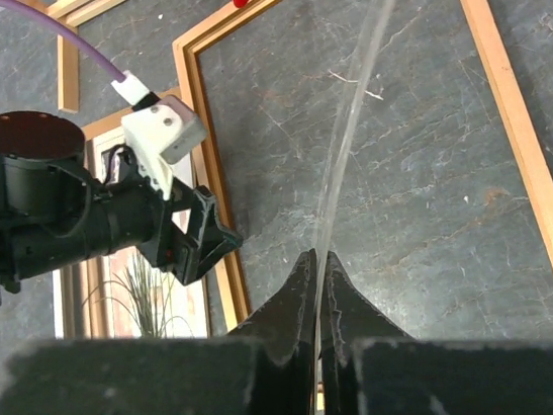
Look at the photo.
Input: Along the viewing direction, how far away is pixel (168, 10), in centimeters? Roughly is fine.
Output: About 58 cm
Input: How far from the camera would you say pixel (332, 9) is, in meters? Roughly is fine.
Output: About 0.44 m
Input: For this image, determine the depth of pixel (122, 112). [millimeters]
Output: About 616 mm
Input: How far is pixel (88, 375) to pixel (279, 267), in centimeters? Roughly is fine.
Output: About 43 cm
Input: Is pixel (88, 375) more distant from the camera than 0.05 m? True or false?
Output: False
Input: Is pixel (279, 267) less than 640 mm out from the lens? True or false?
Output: True
